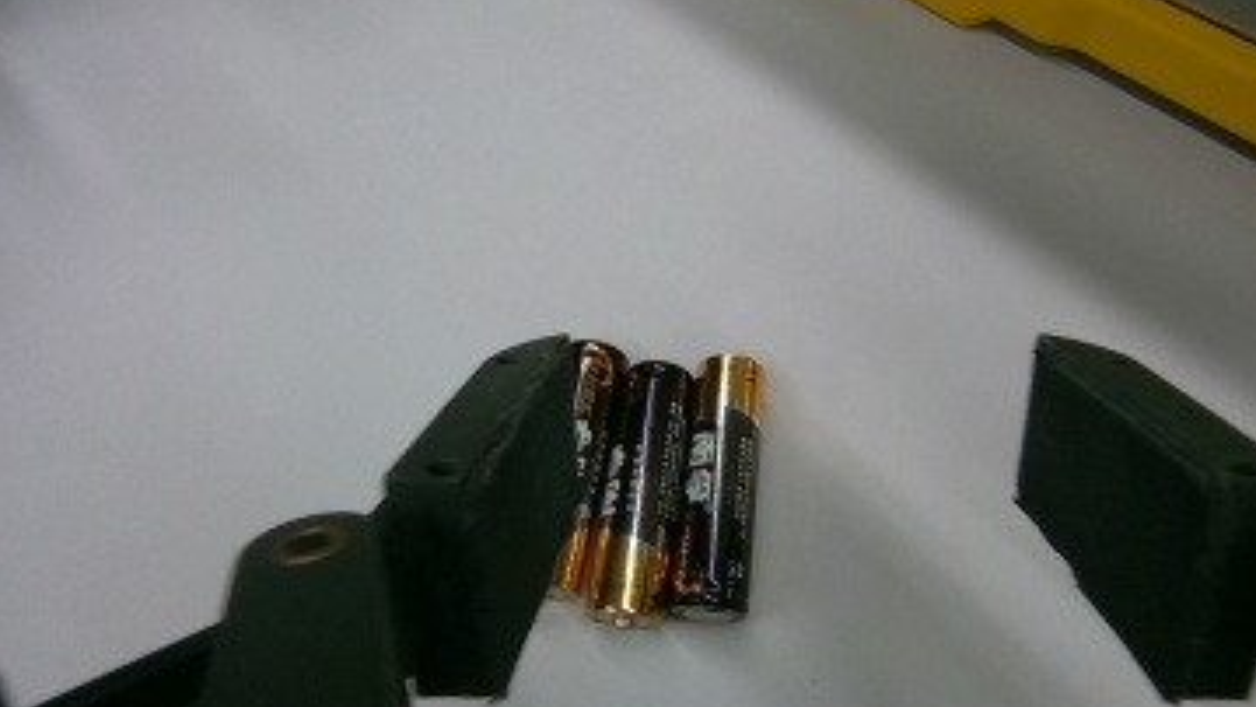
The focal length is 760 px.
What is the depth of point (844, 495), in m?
0.148
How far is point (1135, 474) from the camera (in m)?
0.077
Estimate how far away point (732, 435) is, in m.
0.143
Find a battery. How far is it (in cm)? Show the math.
Location: (715, 495)
Edges: (707, 621), (725, 355)
Size in pixels = √((725 − 707)² + (621 − 355)²) = 267 px
Real size ≈ 5.0 cm
Depth = focal length × real size ÷ size in pixels = 760 × 5.0 ÷ 267 = 14.2 cm
